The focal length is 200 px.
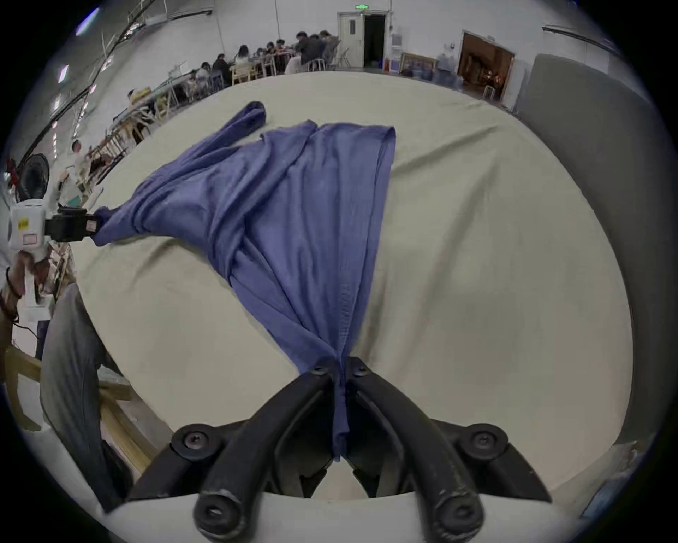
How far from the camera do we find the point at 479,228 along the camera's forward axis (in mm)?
183

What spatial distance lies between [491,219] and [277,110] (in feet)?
1.676

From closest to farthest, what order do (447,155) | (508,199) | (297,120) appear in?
1. (508,199)
2. (447,155)
3. (297,120)

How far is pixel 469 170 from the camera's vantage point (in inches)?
9.20

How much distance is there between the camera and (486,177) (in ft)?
0.746

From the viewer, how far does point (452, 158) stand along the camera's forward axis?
9.80 inches

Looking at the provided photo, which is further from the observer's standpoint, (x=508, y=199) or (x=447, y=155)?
(x=447, y=155)

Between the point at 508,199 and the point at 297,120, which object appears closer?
the point at 508,199

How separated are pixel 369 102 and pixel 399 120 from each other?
0.149 meters

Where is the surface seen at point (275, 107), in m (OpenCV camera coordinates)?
(-0.167, -0.428, 0.394)

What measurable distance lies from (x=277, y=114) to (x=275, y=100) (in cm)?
18.3

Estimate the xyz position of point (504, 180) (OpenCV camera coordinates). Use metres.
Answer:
(0.268, -0.147, 0.229)

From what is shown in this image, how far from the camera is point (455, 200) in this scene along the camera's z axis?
199 millimetres

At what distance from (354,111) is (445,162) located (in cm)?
24.4

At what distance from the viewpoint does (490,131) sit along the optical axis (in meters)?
0.348

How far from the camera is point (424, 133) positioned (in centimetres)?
29.1

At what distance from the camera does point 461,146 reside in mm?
275

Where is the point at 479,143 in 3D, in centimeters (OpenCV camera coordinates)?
(29.1, -26.4, 29.1)

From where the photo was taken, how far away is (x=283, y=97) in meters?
0.458

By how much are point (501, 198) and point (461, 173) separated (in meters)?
0.067

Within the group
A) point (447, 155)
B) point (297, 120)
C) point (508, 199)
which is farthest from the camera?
point (297, 120)

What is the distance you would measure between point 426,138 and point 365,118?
0.131 meters
